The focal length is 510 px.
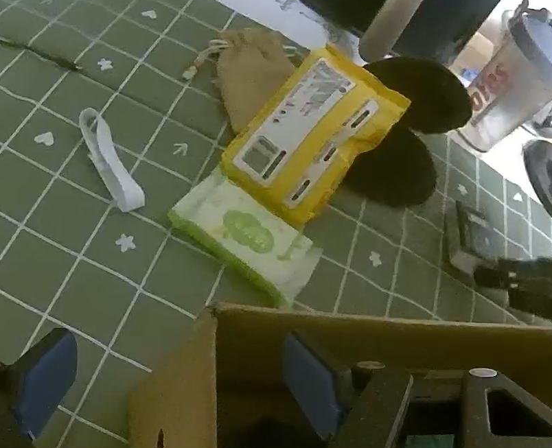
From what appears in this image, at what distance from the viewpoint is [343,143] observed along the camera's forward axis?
391mm

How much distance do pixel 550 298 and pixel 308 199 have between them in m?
0.21

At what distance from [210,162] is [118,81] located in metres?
0.11

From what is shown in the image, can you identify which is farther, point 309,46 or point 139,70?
point 309,46

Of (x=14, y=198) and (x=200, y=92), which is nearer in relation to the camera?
(x=14, y=198)

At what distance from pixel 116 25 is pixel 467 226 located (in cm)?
39.8

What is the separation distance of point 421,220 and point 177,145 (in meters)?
0.25

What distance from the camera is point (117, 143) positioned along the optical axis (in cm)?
38.6

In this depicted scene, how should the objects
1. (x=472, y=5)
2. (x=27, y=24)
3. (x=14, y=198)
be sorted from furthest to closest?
1. (x=472, y=5)
2. (x=27, y=24)
3. (x=14, y=198)

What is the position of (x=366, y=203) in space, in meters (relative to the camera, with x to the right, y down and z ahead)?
(0.085, -0.019, 0.470)

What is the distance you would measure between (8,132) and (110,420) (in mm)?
230

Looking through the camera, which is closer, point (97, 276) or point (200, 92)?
point (97, 276)

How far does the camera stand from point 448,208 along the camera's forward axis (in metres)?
0.52

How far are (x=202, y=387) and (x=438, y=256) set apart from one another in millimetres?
361

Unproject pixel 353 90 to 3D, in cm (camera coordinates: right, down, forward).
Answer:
(6.3, -10.3, 38.8)

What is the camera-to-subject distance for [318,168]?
1.277 feet

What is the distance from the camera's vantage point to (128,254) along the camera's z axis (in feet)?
1.14

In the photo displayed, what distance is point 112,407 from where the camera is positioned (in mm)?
294

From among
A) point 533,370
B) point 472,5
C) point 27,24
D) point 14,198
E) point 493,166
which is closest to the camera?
point 533,370

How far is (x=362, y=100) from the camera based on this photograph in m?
0.39

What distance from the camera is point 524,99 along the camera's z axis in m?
0.50

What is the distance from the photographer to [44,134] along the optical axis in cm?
36.3

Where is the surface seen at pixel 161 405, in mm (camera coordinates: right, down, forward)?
(-52, 86, 226)
